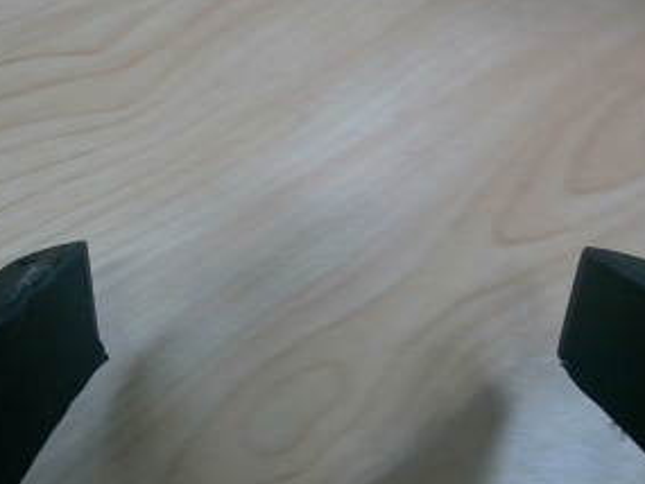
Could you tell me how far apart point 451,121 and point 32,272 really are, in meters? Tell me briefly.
About 0.117 meters, straight-line.
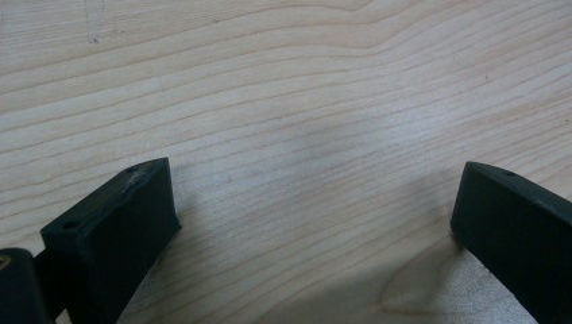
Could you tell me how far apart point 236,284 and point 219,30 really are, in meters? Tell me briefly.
About 0.109 meters, straight-line.
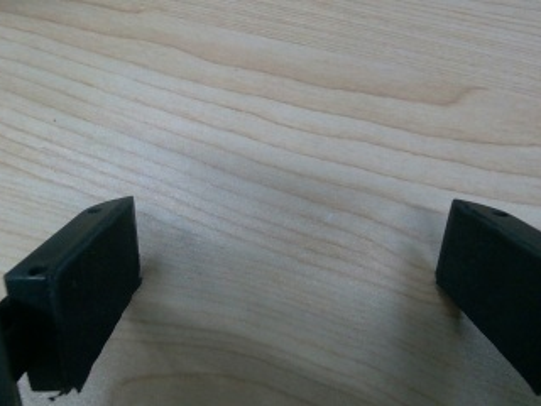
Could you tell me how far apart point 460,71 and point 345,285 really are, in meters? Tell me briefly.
About 0.095 meters, straight-line.
